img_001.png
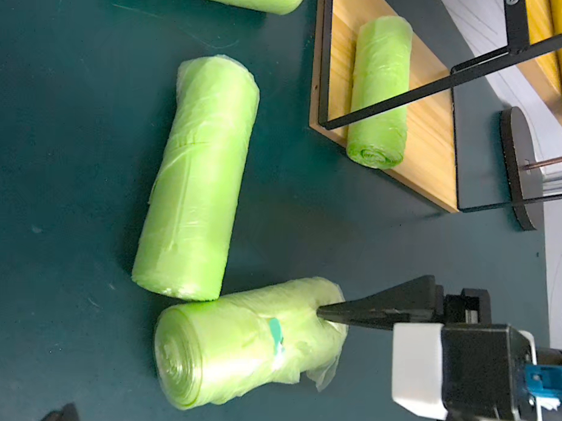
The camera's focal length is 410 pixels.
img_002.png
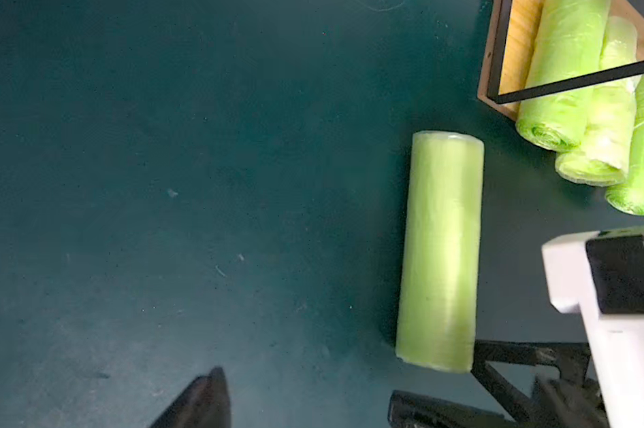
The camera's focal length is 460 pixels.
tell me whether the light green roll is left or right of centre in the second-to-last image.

left

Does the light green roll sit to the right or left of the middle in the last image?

right

